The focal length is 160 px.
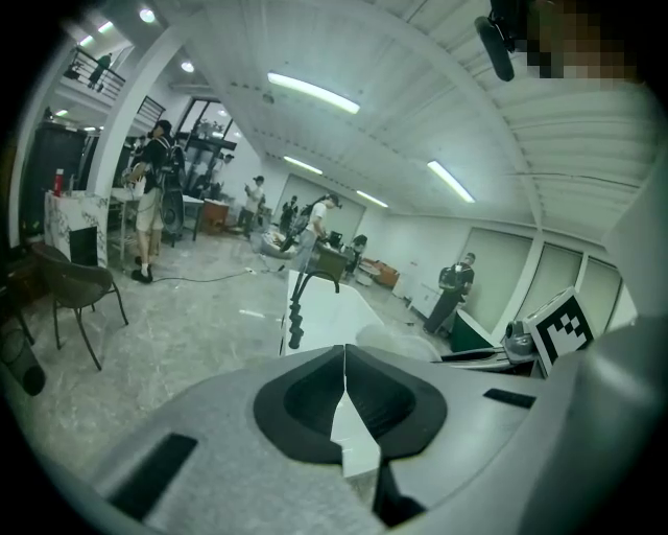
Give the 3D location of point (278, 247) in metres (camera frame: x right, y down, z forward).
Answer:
(-1.372, -0.469, 3.396)

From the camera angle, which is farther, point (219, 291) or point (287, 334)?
point (219, 291)

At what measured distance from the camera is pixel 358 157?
3.164 metres

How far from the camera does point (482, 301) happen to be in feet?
8.214

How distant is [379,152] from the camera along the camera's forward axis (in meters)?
2.655

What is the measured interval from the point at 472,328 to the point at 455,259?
193.0 centimetres

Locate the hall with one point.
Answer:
(158,200)

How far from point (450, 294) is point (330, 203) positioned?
8.584 ft

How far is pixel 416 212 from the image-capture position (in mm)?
4793

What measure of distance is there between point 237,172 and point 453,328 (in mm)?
7490

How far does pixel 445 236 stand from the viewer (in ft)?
12.368

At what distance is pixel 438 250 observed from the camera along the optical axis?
3.839m

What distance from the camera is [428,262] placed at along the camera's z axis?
4028mm

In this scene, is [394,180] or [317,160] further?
[317,160]

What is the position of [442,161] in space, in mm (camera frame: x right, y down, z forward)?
(1707, -1776, 2058)

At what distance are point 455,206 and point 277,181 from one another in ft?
17.819

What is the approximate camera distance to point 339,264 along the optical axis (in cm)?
256.5
